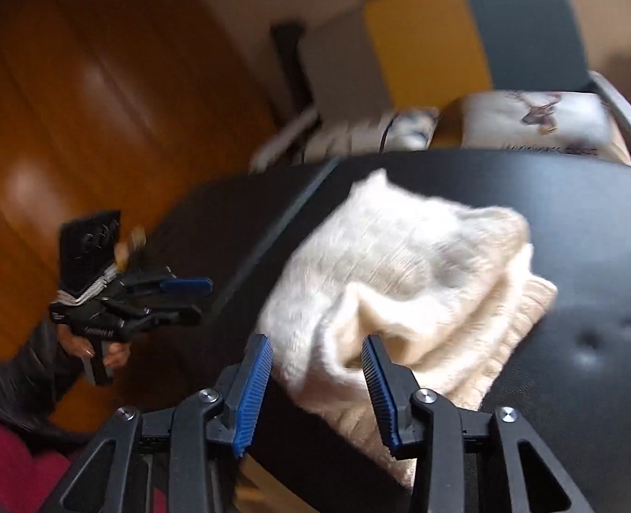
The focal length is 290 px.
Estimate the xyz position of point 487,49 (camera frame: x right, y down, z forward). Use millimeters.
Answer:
(555, -671, 613)

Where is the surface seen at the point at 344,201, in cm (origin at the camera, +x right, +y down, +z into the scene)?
(5.5, -10.5, 54.2)

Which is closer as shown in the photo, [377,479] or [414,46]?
[377,479]

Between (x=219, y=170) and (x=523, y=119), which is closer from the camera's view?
(x=523, y=119)

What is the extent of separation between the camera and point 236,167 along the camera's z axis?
152.6cm

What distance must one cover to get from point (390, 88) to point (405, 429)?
3.653 feet

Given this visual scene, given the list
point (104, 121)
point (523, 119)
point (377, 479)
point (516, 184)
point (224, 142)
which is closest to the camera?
point (377, 479)

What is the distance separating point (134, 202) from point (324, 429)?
4.579 feet

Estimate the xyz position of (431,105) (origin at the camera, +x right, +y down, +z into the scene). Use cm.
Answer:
(41.9, -54.4, 86.8)

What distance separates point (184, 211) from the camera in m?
1.041

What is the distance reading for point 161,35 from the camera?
991 millimetres

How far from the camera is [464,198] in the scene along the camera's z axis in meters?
0.399

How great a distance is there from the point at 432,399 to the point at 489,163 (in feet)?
1.613

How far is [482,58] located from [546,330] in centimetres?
89.5

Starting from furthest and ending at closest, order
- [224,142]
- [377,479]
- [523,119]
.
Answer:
1. [224,142]
2. [523,119]
3. [377,479]

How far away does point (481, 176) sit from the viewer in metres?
0.412

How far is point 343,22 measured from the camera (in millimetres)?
810

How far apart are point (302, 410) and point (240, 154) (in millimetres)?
1497

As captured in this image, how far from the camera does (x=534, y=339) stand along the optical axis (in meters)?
0.222

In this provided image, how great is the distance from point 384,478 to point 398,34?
3.741 feet

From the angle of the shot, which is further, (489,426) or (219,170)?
(219,170)

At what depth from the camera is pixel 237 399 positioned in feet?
0.241

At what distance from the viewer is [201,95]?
4.170ft
